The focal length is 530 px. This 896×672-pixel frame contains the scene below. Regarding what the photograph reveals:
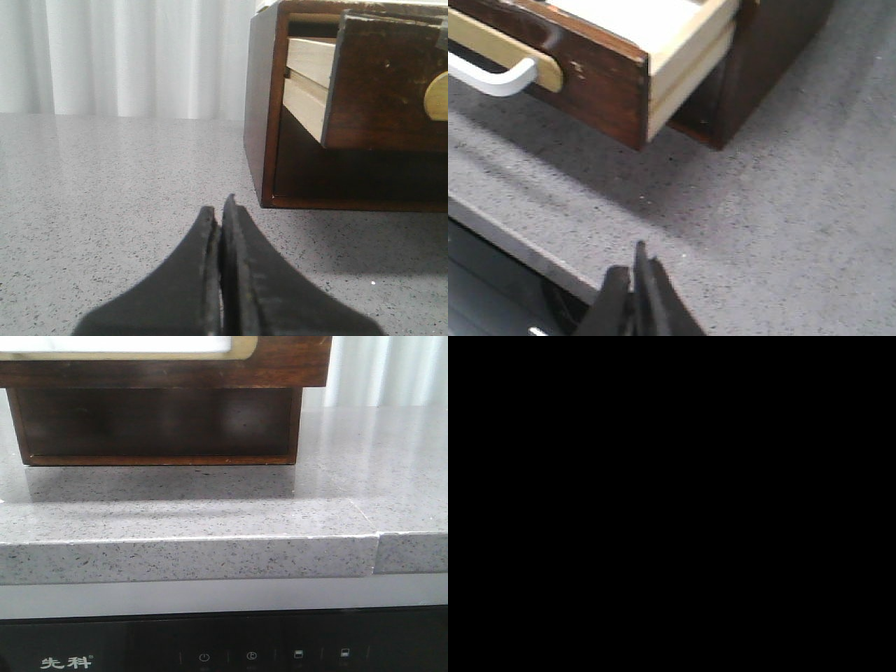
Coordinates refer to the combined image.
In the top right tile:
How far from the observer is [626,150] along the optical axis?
1.595 ft

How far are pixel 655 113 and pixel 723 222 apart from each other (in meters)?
0.152

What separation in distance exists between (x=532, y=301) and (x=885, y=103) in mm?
419

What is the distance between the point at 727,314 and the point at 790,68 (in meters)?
0.295

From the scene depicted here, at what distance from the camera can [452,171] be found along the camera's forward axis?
0.455 m

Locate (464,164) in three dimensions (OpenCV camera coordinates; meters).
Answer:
(-0.184, -0.003, 0.460)

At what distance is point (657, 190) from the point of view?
0.461 metres

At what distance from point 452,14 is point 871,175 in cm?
37.2

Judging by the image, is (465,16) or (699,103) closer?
(465,16)

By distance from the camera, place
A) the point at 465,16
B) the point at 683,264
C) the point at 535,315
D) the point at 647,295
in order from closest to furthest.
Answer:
the point at 647,295 < the point at 465,16 < the point at 683,264 < the point at 535,315

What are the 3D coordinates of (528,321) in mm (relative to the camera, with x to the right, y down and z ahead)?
(-169, 181, 621)

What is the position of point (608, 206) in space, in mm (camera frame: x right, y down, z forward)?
(-53, 33, 446)

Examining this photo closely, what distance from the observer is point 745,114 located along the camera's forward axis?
1.660ft

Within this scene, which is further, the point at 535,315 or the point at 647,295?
the point at 535,315

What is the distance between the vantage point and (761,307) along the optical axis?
40.3 centimetres

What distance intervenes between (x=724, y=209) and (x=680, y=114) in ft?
0.315

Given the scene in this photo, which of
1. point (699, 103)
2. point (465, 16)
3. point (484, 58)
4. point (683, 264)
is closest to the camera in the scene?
point (465, 16)

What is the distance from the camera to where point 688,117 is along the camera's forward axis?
19.03 inches

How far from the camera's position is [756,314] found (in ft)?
1.311

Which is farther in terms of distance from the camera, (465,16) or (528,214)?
(528,214)

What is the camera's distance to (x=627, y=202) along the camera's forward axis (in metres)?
0.450

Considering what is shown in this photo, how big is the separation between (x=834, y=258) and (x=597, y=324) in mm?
379

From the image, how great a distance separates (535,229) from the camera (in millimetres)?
425
